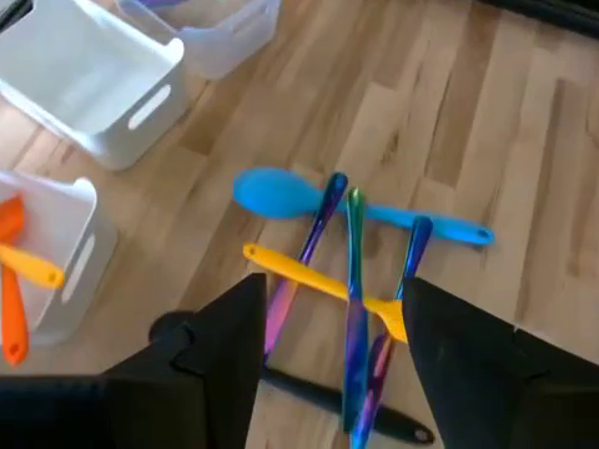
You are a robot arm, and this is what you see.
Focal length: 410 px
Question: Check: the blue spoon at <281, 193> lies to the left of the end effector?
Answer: yes

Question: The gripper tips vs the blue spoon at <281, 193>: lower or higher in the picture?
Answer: lower

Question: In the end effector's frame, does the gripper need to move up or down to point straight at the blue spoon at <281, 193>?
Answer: down

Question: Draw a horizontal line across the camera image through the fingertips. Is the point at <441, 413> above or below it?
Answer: below

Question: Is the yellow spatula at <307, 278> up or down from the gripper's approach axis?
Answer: down

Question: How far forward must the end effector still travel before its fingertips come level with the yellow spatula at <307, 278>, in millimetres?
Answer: roughly 240 millimetres

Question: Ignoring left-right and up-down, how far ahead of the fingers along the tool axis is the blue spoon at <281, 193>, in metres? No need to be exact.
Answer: roughly 0.31 metres

